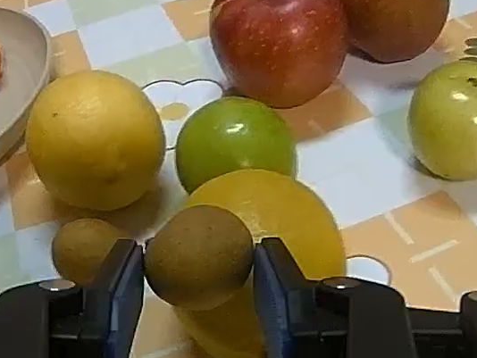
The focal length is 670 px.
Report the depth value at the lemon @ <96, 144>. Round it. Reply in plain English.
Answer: Its depth is about 24 centimetres.
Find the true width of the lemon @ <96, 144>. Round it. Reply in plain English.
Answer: I'd say 5 centimetres.
